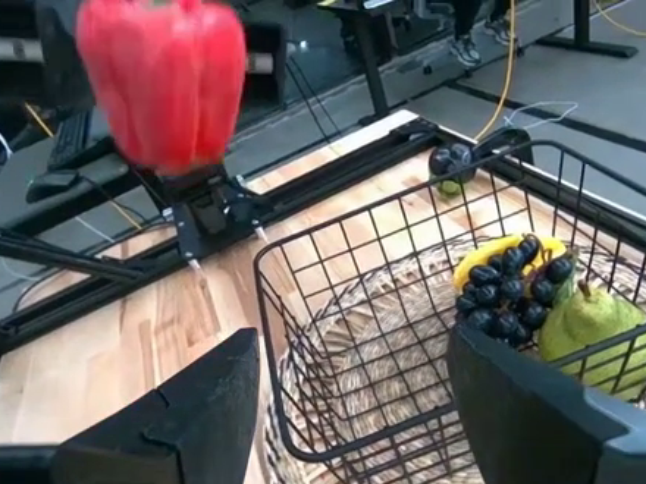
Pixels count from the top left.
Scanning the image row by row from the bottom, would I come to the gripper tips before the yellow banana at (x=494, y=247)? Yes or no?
yes
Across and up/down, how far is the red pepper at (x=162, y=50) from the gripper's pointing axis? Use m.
0.08 m to the left / 0.07 m up
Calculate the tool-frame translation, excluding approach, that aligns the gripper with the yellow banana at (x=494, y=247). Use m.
0.14 m to the right / 0.08 m down
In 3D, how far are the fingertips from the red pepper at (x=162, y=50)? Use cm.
~17 cm
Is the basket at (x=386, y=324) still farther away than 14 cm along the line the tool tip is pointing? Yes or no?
yes
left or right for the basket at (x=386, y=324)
right
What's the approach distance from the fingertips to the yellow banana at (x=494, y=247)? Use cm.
~29 cm
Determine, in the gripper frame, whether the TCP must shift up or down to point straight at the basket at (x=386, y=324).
down
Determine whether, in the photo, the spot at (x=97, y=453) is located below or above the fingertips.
below
